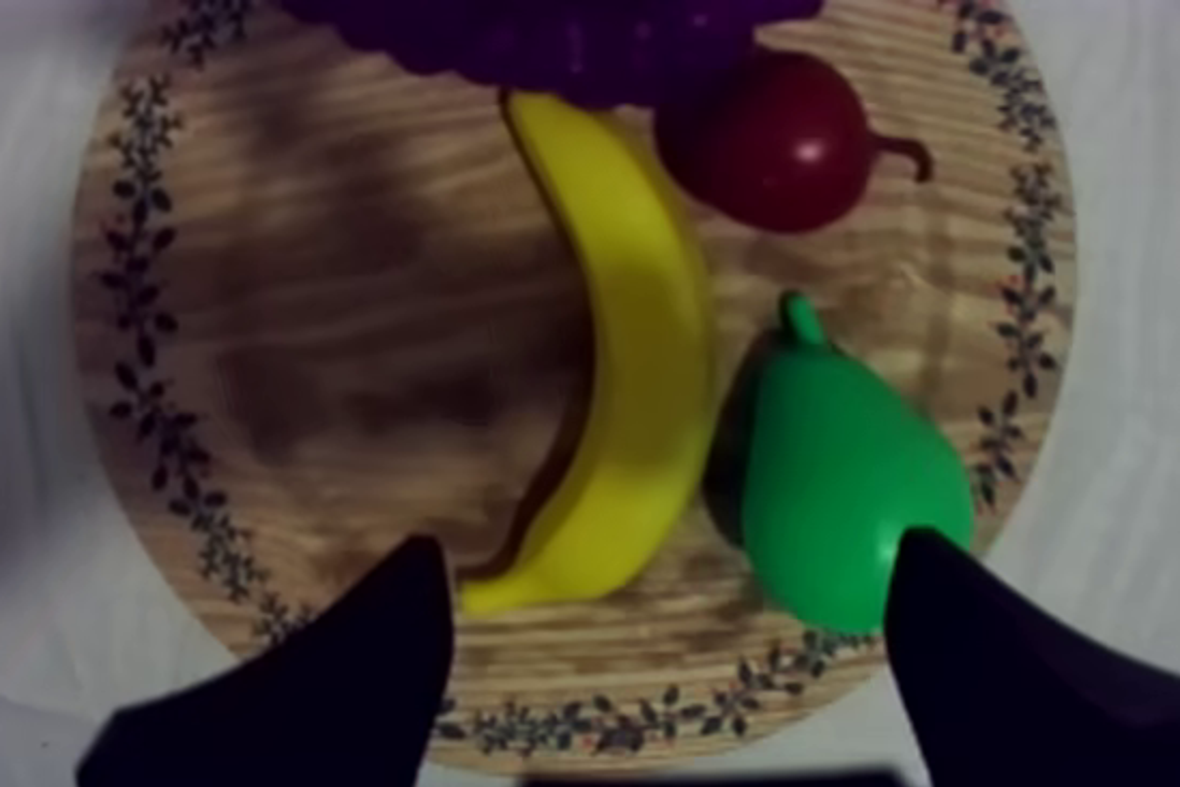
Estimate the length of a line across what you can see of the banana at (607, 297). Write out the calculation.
True span ≈ 13.2 cm
Endpoints: (579, 598), (624, 129)
Apparent span = √((624 - 579)² + (598 - 129)²) = 471 px
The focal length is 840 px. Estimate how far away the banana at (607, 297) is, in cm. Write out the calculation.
Depth = focal length · true span / apparent span = 840 · 13.2 / 471 = 23.5 cm
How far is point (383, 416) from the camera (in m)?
0.239
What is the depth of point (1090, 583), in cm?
32.7
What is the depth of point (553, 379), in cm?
24.7
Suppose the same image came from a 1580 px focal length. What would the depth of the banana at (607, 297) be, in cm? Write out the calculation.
Depth = focal length · true span / apparent span = 1580 · 13.2 / 471 = 44.3 cm
